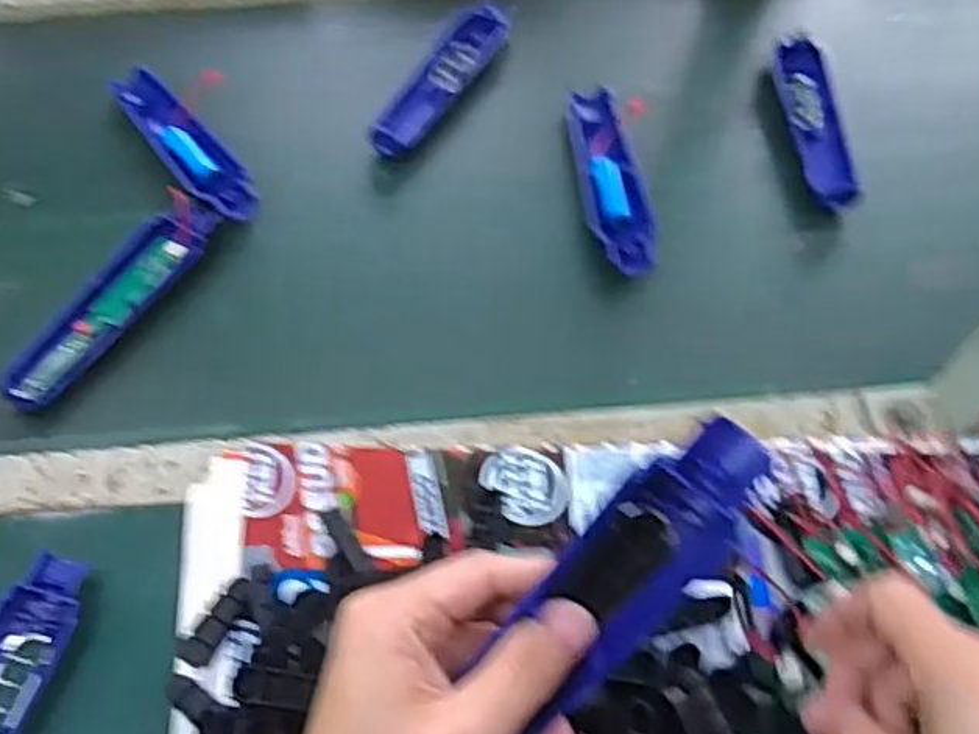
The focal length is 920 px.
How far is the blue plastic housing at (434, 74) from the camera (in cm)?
67.5
